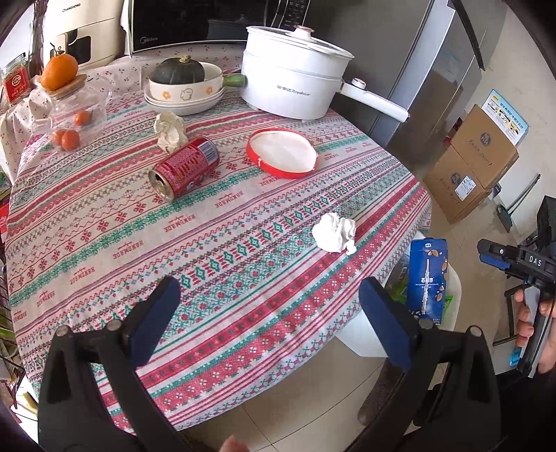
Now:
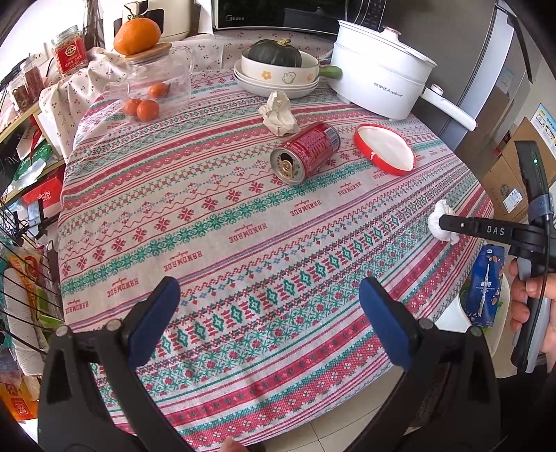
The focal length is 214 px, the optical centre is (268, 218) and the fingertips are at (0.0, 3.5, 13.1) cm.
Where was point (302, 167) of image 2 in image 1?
[169, 186]
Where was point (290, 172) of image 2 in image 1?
[164, 192]
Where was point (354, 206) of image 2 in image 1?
[230, 217]
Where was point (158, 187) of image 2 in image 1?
[69, 213]
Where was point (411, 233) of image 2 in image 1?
[298, 239]
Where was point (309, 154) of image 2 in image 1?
[175, 172]
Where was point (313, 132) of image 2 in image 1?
[186, 149]
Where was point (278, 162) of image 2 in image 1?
[156, 182]
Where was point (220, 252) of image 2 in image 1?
[106, 267]
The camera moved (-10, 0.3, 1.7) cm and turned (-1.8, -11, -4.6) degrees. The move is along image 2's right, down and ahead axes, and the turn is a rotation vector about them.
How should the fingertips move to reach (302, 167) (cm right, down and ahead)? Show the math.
Same point in image 1: (169, 186)
Lens distortion: too large to triangulate
Depth by eye ≈ 21.8 cm
Right of the camera ≈ 3.6 cm
Down from the camera ≈ -5.4 cm
Offset = (right, down, depth) - fingertips = (3.6, -5.4, 21.8) - (0.0, 3.5, 13.1) = (3.6, -8.9, 8.7) cm
Between the fingers? no
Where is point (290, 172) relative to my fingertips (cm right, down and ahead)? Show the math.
Same point in image 1: (164, 192)
Lens distortion: too large to triangulate
Depth by eye ≈ 23.6 cm
Right of the camera = (x - centre x) × depth / focal length = (290 - 268) × 23.6 / 214 = 2.4 cm
Down from the camera = (y - centre y) × depth / focal length = (172 - 218) × 23.6 / 214 = -5.1 cm
Offset = (right, down, depth) - fingertips = (2.4, -5.1, 23.6) - (0.0, 3.5, 13.1) = (2.4, -8.6, 10.5) cm
Between the fingers? no
